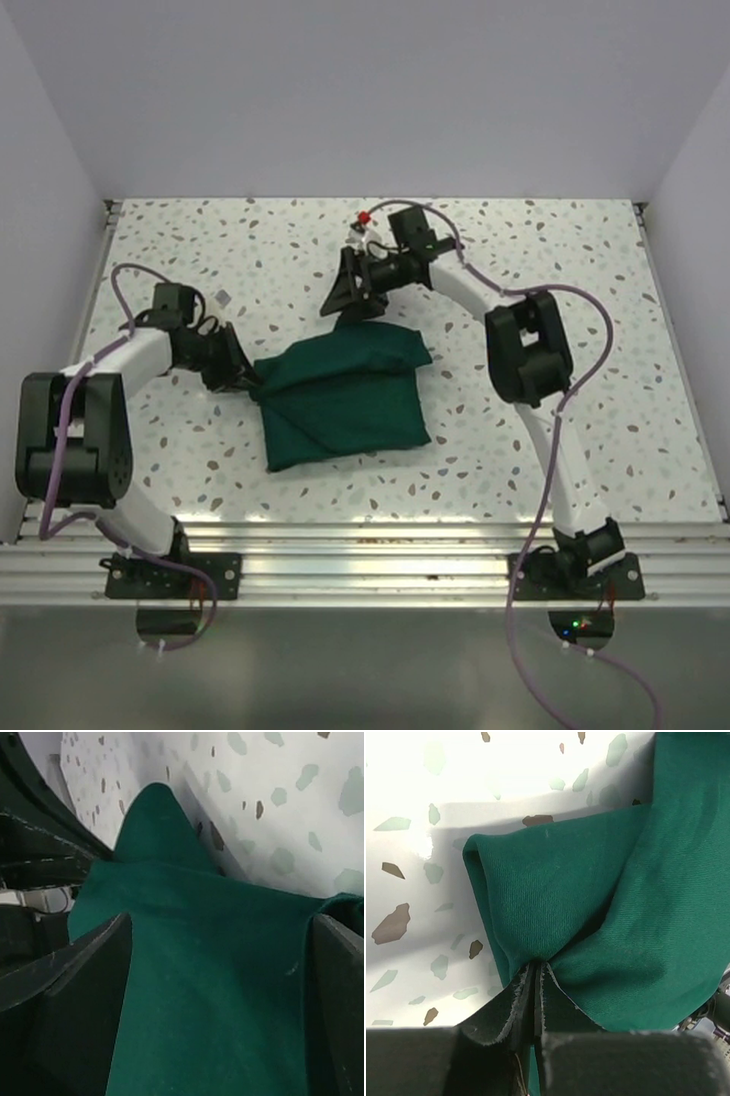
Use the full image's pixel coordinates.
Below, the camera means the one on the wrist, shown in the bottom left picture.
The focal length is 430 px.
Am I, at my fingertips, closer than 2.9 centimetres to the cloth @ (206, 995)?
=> no
